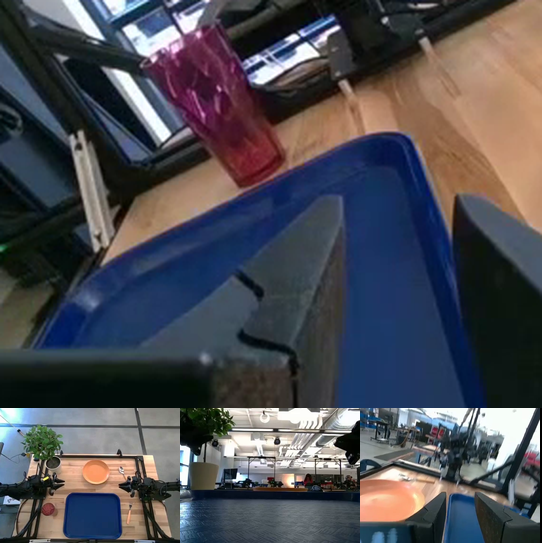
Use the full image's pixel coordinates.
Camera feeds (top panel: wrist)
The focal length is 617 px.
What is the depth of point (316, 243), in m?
0.08
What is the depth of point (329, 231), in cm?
8.8
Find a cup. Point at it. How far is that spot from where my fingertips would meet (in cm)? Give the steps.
Where the fingertips would meet: at (399, 220), depth ≈ 10.9 cm
Cup: at (217, 103), depth ≈ 61.0 cm
Ahead = object depth - fingertip depth = 61.0 - 10.9 = 50.1 cm
Right of the fingertips ≈ -13.2 cm
Down from the fingertips ≈ -3.0 cm
Straight-line distance = √(ahead² + right² + down²) = √(50.1² + (-13.2)² + (-3.0)²) = 51.9 cm
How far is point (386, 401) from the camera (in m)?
0.32
